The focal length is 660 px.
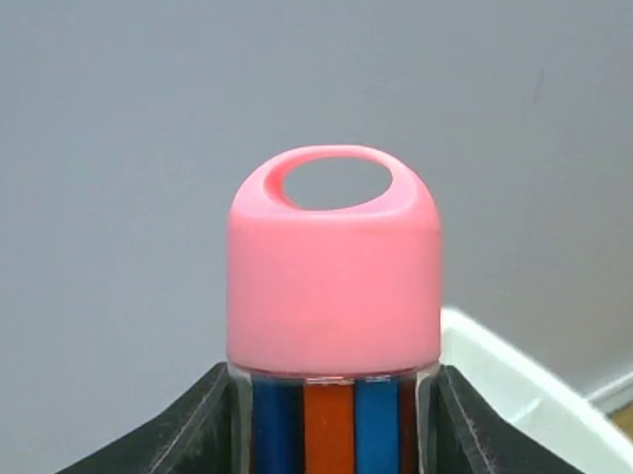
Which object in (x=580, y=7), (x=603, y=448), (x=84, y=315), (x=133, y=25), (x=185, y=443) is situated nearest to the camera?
(x=185, y=443)

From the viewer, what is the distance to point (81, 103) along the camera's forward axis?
0.882ft

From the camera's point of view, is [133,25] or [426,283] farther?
[133,25]

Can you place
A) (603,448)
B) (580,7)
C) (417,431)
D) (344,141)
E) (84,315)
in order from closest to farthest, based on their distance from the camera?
(417,431) < (603,448) < (84,315) < (344,141) < (580,7)

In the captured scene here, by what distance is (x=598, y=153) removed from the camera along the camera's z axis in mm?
450

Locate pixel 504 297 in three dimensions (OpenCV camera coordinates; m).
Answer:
(0.140, 0.045, 0.475)

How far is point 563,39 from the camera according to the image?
1.256ft

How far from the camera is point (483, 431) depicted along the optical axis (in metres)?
0.10

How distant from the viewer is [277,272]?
0.396 feet

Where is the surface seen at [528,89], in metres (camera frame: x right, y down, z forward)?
(0.125, -0.087, 0.388)

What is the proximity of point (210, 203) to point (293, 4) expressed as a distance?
0.10 metres

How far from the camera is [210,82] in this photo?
0.29 metres

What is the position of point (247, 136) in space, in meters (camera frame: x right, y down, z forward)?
(-0.031, -0.046, 0.311)

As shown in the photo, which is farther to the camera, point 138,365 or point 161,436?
point 138,365

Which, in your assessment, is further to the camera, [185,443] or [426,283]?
[426,283]

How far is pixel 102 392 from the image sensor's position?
337 mm

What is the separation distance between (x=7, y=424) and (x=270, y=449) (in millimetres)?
250

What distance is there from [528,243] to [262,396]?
37.6 cm

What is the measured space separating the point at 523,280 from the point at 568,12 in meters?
0.19

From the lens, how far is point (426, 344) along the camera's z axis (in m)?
0.12

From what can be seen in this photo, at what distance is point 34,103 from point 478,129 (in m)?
0.23

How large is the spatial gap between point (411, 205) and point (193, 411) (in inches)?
2.14

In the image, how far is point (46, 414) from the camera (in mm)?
326
